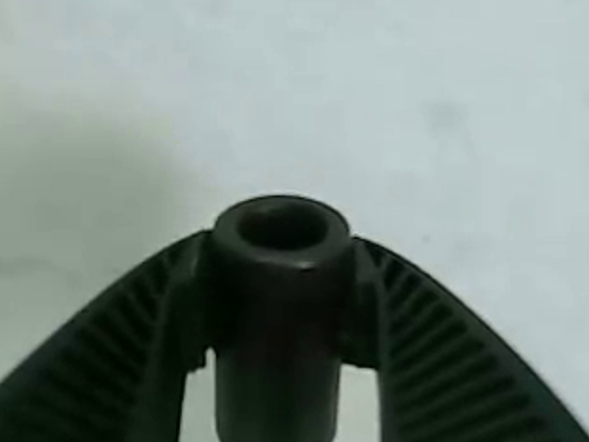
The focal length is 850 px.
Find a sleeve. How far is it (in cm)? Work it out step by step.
Location: (277, 349)
Opposite edges: (209, 331), (356, 331)
Size in the image = 356 - 209 = 147 px
Physical size ≈ 2.1 cm
Depth = focal length * physical size / size in the image = 850 * 2.1 / 147 = 12.1 cm
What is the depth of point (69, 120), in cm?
14.7
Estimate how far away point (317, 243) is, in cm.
12.2
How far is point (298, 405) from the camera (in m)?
0.12
